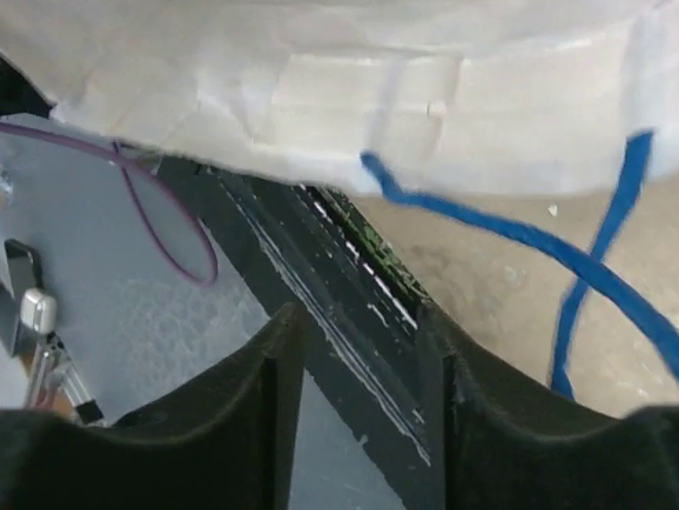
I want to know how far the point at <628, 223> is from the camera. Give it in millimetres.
around 253 millimetres

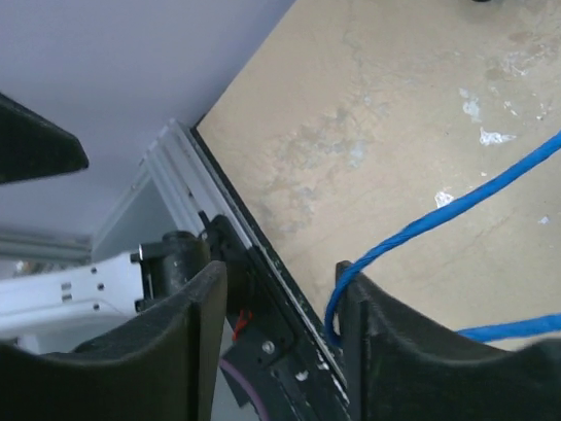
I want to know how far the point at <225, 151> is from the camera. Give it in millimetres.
around 570 millimetres

